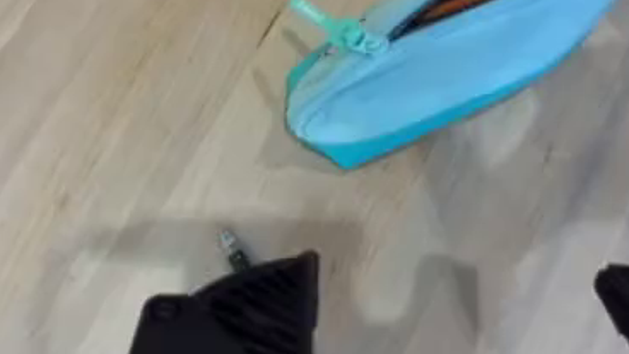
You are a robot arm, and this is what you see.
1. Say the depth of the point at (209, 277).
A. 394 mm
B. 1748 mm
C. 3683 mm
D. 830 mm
A
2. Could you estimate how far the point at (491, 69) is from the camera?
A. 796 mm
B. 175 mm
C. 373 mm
C
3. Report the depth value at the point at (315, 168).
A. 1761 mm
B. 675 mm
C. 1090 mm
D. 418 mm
D
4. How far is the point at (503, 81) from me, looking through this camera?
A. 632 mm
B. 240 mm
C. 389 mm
C
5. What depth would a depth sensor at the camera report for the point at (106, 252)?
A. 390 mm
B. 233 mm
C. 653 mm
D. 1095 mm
A
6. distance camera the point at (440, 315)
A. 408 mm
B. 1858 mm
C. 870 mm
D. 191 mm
A
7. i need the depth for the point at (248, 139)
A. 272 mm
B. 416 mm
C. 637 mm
B
